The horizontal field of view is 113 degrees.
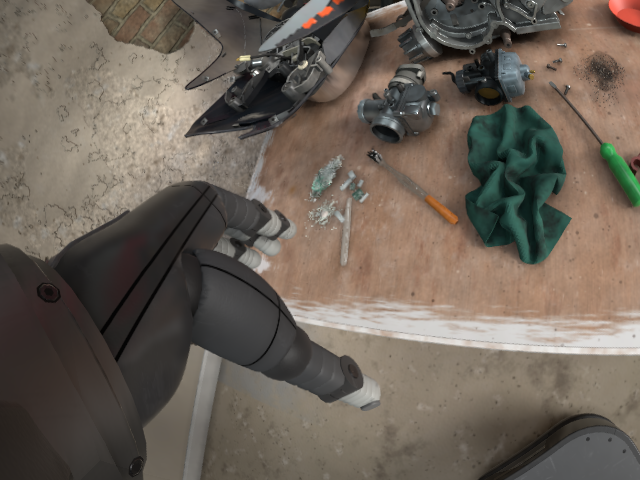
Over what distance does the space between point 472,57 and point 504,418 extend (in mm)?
861

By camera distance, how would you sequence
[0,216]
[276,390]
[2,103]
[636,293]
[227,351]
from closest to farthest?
[227,351], [636,293], [2,103], [0,216], [276,390]

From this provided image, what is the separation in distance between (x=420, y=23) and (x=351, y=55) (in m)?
0.16

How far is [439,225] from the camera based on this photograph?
14.55 inches

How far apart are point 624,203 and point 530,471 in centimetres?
54.7

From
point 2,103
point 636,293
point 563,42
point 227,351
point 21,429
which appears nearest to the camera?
point 21,429

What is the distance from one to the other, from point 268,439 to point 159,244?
1319mm

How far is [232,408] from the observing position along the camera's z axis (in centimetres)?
127.7

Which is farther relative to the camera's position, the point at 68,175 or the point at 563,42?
the point at 68,175

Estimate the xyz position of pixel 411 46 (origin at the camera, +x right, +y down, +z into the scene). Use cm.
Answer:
(14.6, -30.8, 44.2)

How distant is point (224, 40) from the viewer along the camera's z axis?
0.67m

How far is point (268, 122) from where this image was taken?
0.48 metres

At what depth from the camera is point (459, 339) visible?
0.31 meters

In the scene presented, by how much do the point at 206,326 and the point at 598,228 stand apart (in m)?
0.36

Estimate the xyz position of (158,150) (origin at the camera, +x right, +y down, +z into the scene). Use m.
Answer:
(-0.542, -0.300, 0.973)

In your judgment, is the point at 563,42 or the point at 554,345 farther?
the point at 563,42

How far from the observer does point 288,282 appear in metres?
0.48

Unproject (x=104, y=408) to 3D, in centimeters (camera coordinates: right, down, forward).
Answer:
(-3.0, 2.4, 3.4)

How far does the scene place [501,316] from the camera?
0.29 meters

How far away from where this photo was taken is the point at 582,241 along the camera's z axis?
26.0 centimetres

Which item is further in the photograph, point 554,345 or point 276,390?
point 276,390

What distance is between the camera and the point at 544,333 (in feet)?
0.85

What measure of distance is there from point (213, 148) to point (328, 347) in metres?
0.83
